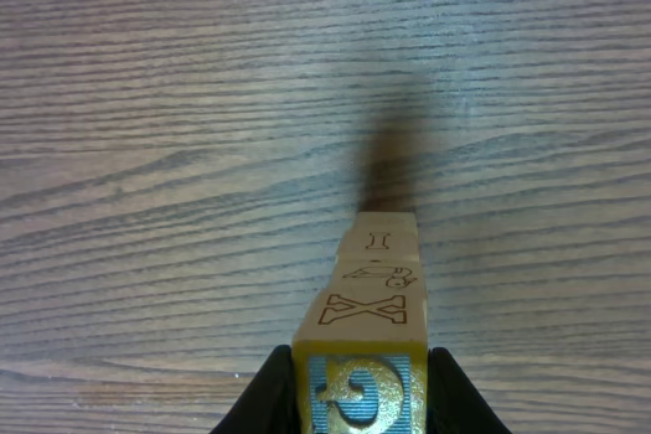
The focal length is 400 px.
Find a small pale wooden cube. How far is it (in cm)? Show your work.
Pixel: (358, 351)
Edges: (298, 329), (425, 329)
Apparent size = 425 - 298 = 127 px
Real size: about 2.9 cm
Distance = focal length * real size / apparent size = 400 * 2.9 / 127 = 9.1 cm
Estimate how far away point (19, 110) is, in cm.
19.8
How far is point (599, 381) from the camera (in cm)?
22.3
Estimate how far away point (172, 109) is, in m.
0.19
